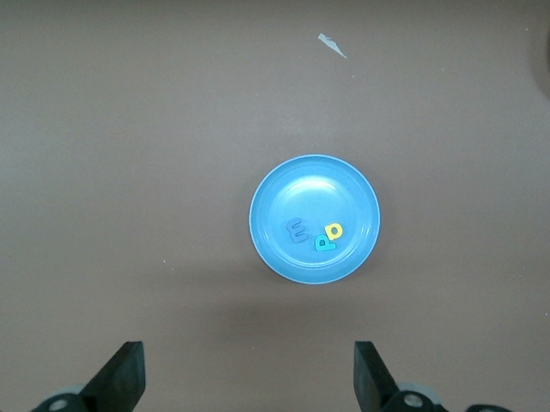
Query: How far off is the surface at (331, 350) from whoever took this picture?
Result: roughly 57.0 centimetres
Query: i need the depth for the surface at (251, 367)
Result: roughly 57.4 centimetres
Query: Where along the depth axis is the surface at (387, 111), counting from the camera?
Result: roughly 55.3 centimetres
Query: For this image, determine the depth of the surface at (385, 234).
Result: roughly 56.1 centimetres
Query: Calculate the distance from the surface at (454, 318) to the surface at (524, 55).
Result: roughly 42.1 centimetres
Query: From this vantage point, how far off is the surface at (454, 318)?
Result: roughly 56.4 centimetres
